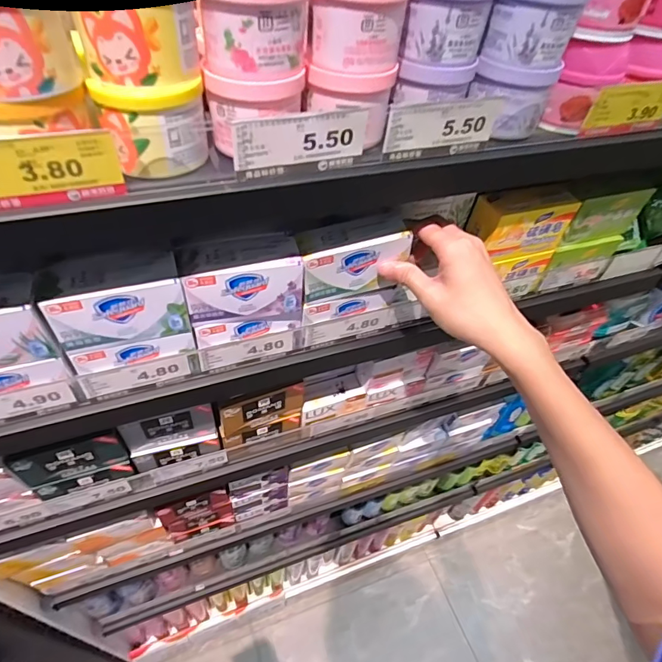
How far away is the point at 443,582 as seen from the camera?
4.771 feet

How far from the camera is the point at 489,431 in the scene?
0.893 m

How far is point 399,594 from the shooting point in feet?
4.620

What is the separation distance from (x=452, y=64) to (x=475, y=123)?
0.044m

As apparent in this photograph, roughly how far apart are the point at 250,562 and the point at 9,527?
0.608 m

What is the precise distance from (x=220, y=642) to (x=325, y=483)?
85.9 cm

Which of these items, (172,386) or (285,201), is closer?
(172,386)

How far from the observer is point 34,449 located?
425 millimetres

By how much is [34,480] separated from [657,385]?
1260mm

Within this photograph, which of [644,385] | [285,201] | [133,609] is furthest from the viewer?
[644,385]

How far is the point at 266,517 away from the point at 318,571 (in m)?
0.647

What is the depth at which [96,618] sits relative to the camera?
2.890 ft

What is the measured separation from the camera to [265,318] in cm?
39.4

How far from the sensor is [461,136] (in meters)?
0.327

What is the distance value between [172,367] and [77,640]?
31.45 inches

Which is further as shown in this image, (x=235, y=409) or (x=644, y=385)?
(x=644, y=385)

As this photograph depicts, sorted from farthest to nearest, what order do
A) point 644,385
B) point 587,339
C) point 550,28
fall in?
point 644,385 → point 587,339 → point 550,28

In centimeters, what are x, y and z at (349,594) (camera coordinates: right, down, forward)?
(5.7, 82.5, 139.9)

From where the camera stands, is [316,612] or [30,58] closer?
[30,58]

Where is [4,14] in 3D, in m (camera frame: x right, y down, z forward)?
(-0.151, -0.147, 0.194)

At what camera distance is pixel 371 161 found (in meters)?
0.315

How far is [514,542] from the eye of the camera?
1.547 m

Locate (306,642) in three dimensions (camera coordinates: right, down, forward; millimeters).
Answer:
(-73, 921, 1323)
